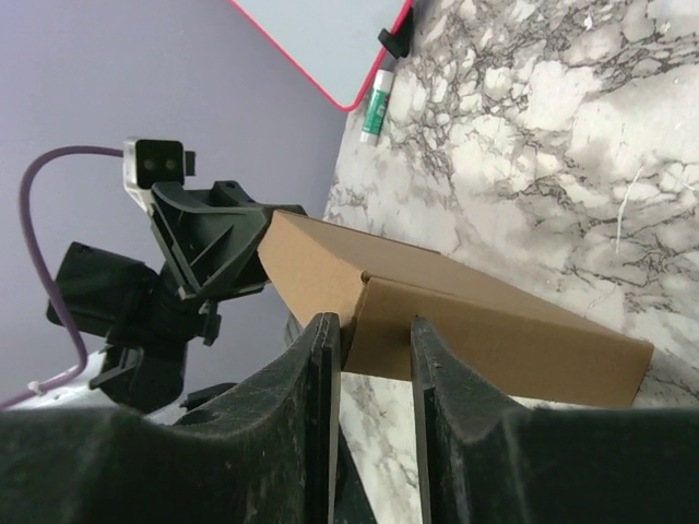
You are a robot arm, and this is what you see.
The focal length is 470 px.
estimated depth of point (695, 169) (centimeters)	17.7
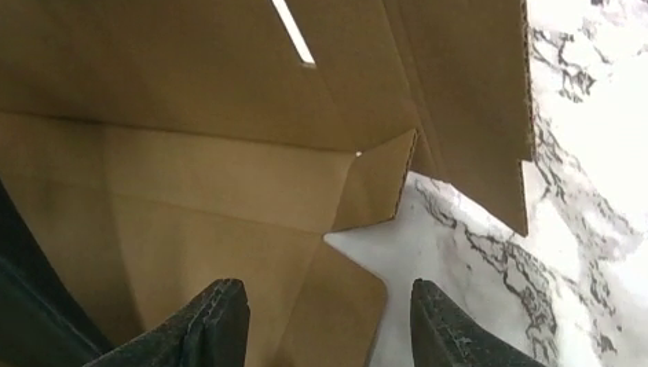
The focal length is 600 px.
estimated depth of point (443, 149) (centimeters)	16.1
